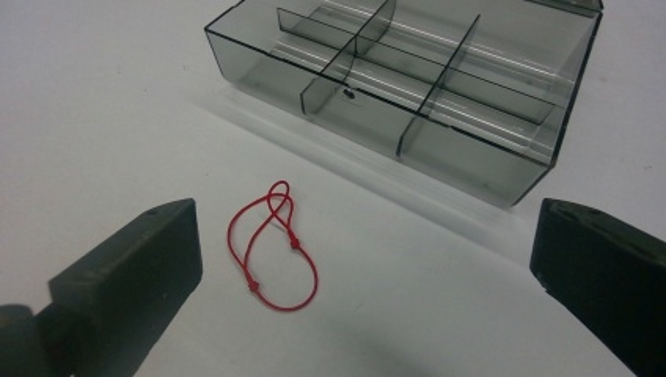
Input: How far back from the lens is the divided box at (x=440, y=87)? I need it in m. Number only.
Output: 0.202
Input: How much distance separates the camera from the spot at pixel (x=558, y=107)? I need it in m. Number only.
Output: 0.167
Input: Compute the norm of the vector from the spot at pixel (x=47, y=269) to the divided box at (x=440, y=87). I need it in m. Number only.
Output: 0.226
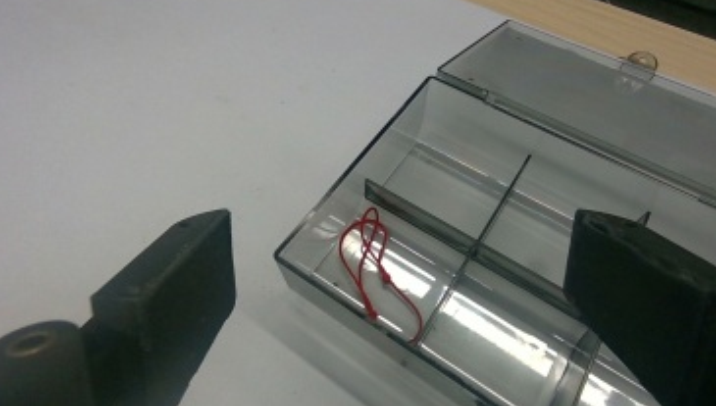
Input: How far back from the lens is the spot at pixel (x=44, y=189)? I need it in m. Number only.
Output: 0.235
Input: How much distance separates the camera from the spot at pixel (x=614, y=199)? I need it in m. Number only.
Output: 0.224
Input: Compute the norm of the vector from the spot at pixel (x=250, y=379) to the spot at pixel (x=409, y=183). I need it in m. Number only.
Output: 0.125
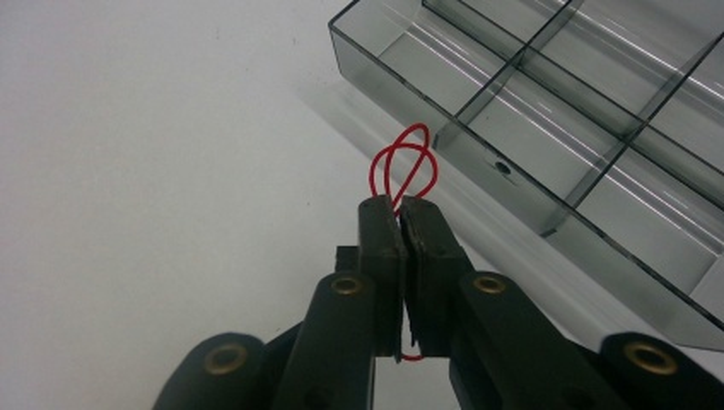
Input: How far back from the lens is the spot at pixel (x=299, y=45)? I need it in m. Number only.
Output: 0.205
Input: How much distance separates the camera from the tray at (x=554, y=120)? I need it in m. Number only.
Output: 0.176
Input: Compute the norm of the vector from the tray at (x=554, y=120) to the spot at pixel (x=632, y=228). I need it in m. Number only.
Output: 0.059
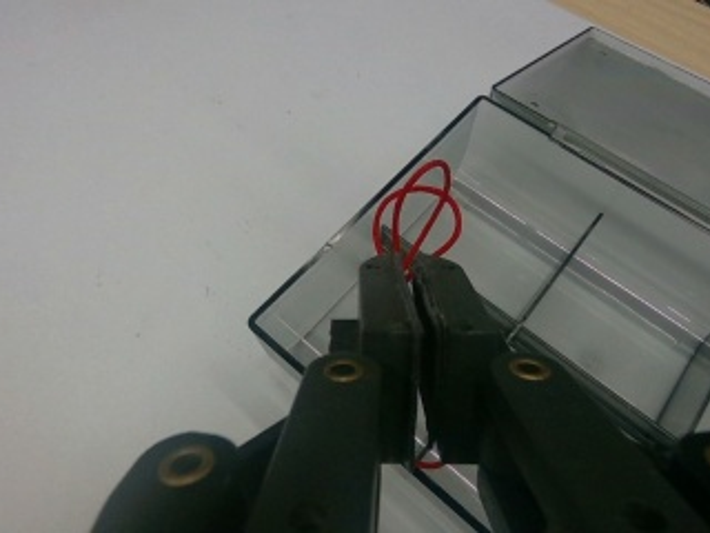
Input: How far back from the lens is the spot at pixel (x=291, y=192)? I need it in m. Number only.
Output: 0.217
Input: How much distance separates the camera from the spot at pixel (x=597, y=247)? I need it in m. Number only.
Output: 0.201
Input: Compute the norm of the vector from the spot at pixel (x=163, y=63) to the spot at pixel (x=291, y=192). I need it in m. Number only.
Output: 0.112
